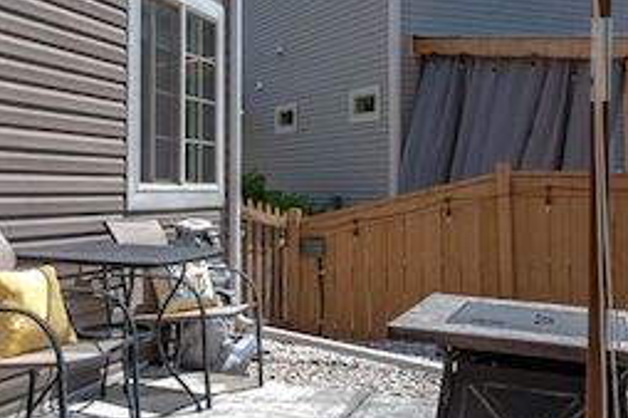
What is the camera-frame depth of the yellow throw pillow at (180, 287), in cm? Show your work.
Opposite edges: (153, 295), (213, 283)
True size across the line of sight ~ 34.4 cm
Apparent size = sqrt((213 - 153)**2 + (295 - 283)**2) = 61 px
Focal length ~ 840 px
Distance from the camera = focal length * true size / apparent size = 840 * 34.4 / 61 = 473.7 cm
